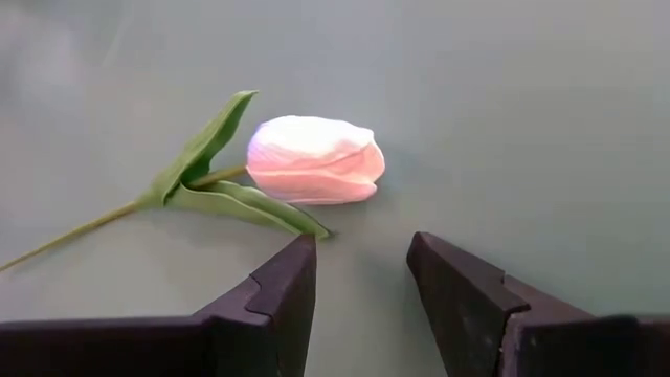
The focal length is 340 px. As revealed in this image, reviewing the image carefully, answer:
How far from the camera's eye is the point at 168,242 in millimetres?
177

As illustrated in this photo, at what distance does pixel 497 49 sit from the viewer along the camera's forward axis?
0.110 meters

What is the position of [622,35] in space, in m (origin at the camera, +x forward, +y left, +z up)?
(0.093, -0.078, 0.042)

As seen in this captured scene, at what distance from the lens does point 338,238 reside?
0.127 meters

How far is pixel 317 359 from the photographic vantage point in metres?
0.121

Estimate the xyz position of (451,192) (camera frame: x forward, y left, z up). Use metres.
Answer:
(0.109, -0.035, -0.001)

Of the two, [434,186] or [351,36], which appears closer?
[434,186]

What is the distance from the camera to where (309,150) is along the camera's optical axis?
9.6cm

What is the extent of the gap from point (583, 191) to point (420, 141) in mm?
49

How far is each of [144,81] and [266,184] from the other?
17.2 centimetres

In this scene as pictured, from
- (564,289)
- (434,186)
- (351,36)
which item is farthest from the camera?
(351,36)

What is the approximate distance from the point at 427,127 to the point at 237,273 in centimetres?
10.0

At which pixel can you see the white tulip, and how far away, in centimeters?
(315, 160), 9.5 centimeters

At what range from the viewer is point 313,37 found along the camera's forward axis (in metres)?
0.152

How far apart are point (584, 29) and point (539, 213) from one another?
5.5 cm

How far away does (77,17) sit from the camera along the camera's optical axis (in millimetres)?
299

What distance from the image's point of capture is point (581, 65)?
0.097 meters

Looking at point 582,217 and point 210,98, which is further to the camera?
point 210,98
